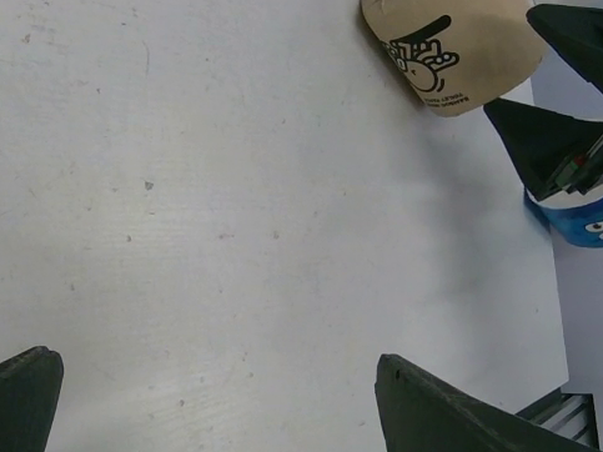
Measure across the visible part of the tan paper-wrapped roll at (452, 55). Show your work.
Physical size: about 10.8 cm
Opposite edges: (390, 55), (542, 55)
Size in pixels = 542 - 390 = 152 px
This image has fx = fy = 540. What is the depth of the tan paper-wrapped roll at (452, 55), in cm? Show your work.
Distance = focal length * physical size / size in pixels = 540 * 10.8 / 152 = 38.4 cm
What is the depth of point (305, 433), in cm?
34.2
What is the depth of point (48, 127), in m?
0.247
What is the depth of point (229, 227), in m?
0.314
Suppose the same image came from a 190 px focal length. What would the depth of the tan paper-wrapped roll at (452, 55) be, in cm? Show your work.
Distance = focal length * physical size / size in pixels = 190 * 10.8 / 152 = 13.5 cm
